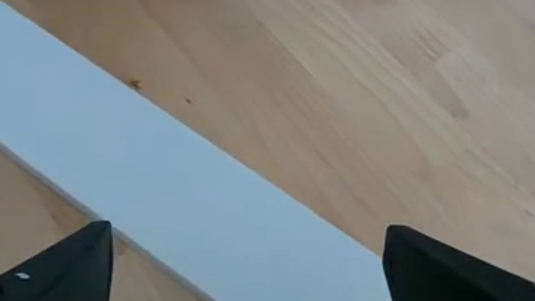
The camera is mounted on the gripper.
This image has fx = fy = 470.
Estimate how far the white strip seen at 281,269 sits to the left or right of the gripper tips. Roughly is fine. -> 2 centimeters right
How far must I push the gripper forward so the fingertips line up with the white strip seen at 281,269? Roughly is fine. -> Approximately 6 centimeters
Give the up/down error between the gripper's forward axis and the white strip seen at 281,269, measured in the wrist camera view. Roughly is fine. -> 4 centimeters down
